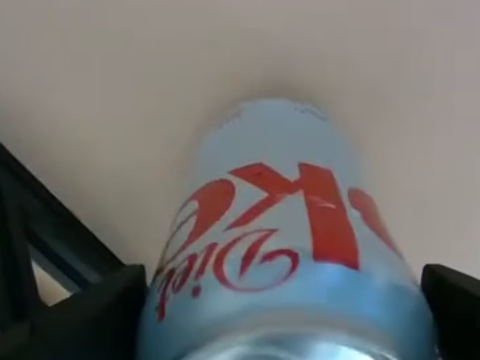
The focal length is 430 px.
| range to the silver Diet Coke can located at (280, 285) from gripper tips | 0.035 m |
